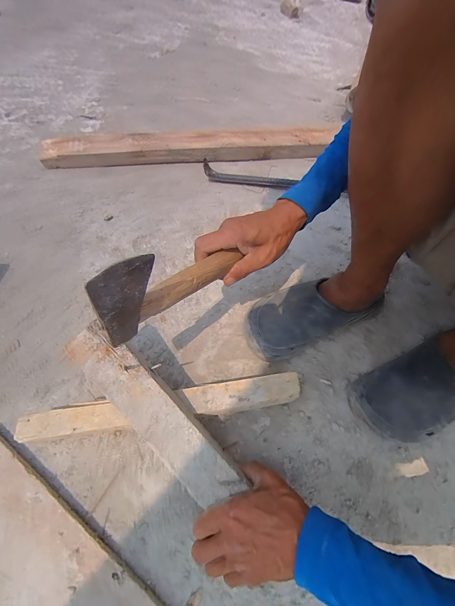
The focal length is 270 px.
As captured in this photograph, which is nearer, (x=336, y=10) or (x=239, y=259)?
(x=239, y=259)

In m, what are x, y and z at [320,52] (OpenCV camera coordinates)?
(0.330, -0.887, 0.950)

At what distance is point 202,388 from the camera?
38.0 centimetres

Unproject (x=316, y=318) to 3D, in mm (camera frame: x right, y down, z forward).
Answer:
(141, 25, 425)

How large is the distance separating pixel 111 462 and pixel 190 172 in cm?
62.1

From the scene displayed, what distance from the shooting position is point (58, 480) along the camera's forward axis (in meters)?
0.376

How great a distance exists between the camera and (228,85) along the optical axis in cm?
83.5

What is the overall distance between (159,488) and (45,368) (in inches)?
10.24

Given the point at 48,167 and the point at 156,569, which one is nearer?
the point at 156,569

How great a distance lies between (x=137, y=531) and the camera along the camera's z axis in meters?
0.351

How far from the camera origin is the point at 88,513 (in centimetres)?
35.8

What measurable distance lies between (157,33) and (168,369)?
1227 millimetres

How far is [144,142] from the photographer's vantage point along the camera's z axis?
0.634 metres

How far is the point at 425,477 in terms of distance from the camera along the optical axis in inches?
15.37

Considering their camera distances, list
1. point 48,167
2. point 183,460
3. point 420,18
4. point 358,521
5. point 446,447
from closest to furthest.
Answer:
point 420,18 < point 183,460 < point 358,521 < point 446,447 < point 48,167

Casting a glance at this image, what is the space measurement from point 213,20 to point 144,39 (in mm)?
321

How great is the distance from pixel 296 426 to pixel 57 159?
76.3 cm

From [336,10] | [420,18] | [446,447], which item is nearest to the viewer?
[420,18]

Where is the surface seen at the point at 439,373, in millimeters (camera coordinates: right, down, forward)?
(301, 100, 381)

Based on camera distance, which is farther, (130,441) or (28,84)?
(28,84)

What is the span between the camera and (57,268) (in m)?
0.522

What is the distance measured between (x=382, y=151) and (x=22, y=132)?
35.37 inches

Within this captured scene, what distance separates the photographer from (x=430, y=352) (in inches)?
16.28
